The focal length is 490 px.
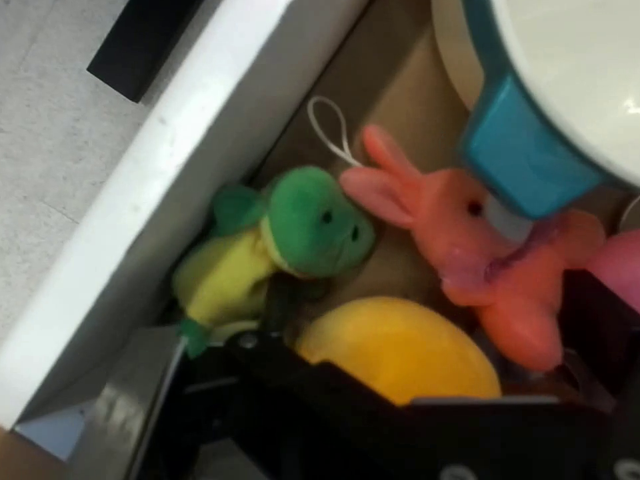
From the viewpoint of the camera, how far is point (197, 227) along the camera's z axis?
144mm

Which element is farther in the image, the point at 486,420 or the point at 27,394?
the point at 27,394

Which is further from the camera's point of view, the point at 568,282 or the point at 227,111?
the point at 568,282

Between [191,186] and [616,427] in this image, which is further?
[191,186]

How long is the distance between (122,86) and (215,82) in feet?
2.012

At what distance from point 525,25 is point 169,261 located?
0.359 ft

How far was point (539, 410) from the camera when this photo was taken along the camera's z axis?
0.278 ft

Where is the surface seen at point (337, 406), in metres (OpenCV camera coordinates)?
(0.003, 0.028, 0.083)

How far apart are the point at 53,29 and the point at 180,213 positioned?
68.3 cm

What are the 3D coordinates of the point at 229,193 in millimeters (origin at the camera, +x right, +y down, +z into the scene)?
(-25, -13, 140)

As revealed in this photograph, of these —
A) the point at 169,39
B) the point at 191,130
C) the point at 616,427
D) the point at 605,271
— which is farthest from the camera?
the point at 169,39

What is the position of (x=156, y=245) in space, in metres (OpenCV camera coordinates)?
(-0.039, 0.001, 0.120)

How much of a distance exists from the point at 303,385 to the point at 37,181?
2.337ft

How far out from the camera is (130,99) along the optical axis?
0.647 m

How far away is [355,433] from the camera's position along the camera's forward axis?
77 mm

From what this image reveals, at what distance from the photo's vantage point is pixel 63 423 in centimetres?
11.7

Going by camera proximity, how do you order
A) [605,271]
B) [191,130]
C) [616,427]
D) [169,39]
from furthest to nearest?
[169,39], [605,271], [191,130], [616,427]

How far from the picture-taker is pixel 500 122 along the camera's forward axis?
0.326 ft

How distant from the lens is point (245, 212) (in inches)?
5.48

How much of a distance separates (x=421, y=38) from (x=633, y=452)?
5.29 inches

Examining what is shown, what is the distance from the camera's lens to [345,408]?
8.3cm

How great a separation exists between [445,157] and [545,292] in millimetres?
57

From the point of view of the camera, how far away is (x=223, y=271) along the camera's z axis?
0.140m
